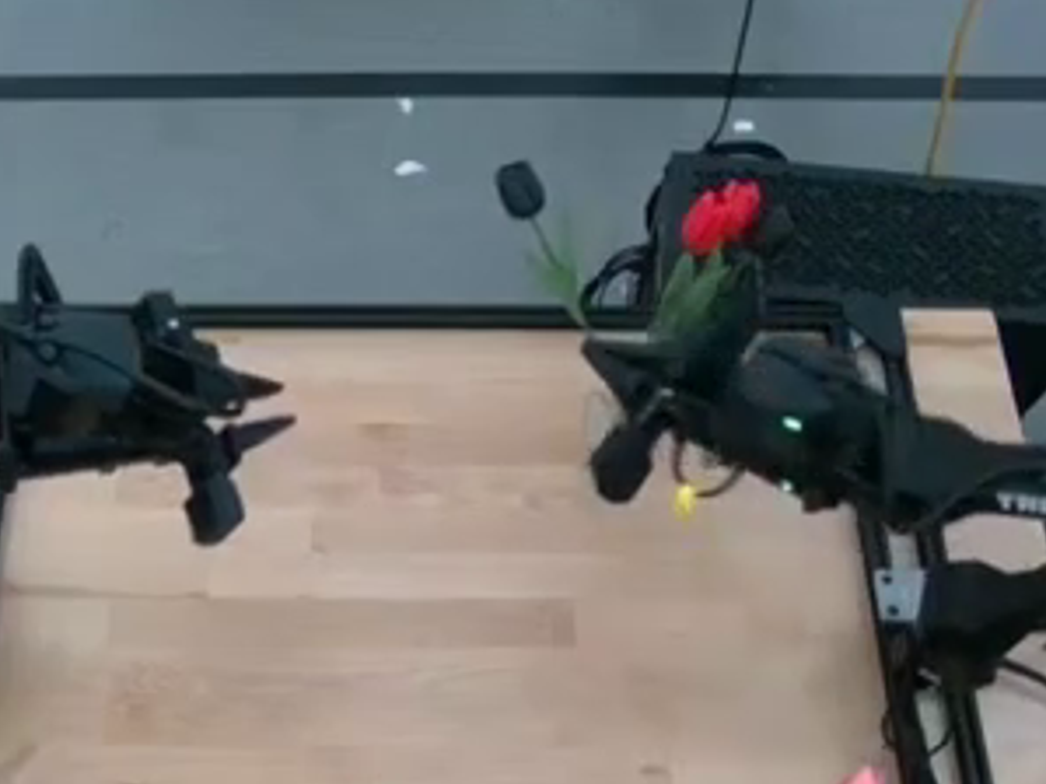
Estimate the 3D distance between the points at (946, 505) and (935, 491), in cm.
1.4
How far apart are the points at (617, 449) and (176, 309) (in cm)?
33.0
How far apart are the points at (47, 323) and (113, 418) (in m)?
0.094
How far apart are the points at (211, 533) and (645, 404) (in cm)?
33.2
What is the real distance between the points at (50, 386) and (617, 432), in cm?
39.2
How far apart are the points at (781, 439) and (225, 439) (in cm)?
37.9
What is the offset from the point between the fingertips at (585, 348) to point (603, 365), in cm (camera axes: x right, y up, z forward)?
1.0, -1.6, -2.3
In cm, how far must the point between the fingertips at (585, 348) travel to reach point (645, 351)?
5.1
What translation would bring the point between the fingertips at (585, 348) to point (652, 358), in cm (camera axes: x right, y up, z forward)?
4.4, -1.3, -4.0
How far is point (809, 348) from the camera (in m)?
0.723
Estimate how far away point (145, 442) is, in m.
0.755
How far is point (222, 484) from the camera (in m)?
0.757
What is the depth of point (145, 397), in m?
0.744
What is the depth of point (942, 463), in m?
0.743
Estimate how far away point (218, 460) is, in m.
0.774
